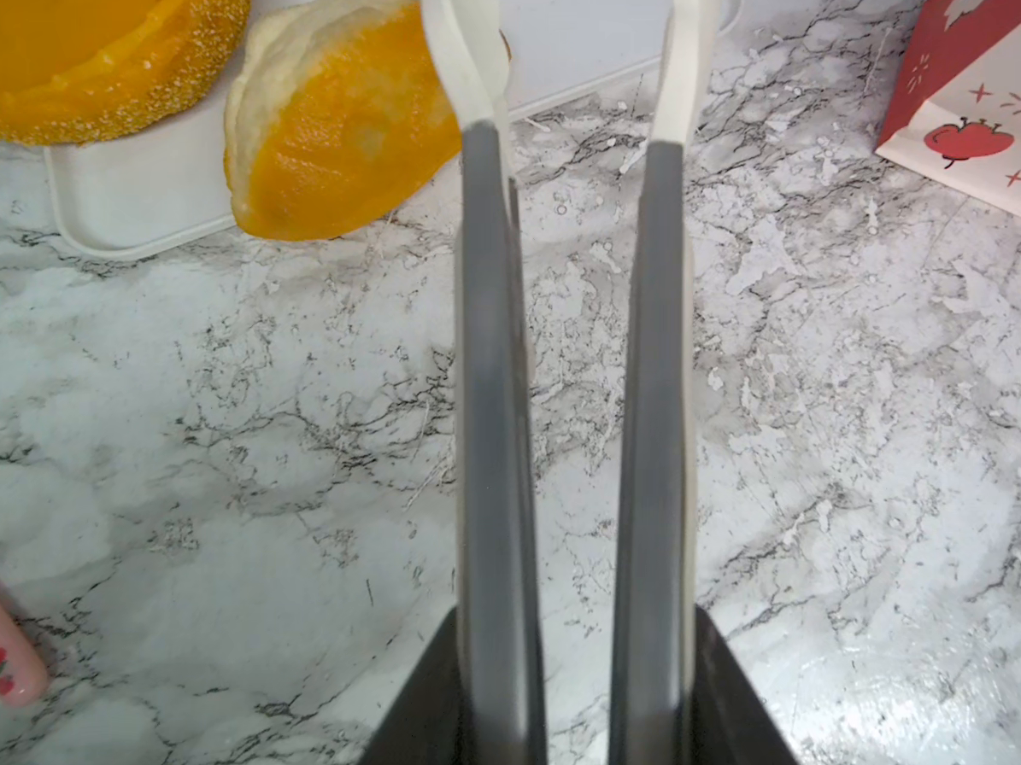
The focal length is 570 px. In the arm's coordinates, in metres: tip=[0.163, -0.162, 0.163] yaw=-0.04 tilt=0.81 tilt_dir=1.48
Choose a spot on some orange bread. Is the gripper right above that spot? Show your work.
Orange bread: at (67, 32)
Spot straight below the gripper: (546, 566)
Error right in the picture ≈ -0.210 m
Error up in the picture ≈ 0.203 m
Picture right, in the arm's axes = (cos(yaw), sin(yaw)) = (cos(-0.04), sin(-0.04)) = (0.999, -0.040)
Picture up, in the arm's axes = (-sin(yaw), cos(yaw)) = (0.040, 0.999)
Move = error right * picture right + error up * picture up = -0.210 * (0.999, -0.040) + 0.203 * (0.040, 0.999) = (-0.202, 0.211) m
Goal = tip + move = (0.163, -0.162) + (-0.202, 0.211) = (-0.039, 0.049) m
Length of the move = sqrt((-0.202)^2 + 0.211^2) = 0.292 m
Lined up (within 0.02 m)? 0.292 >= 0.02, so no
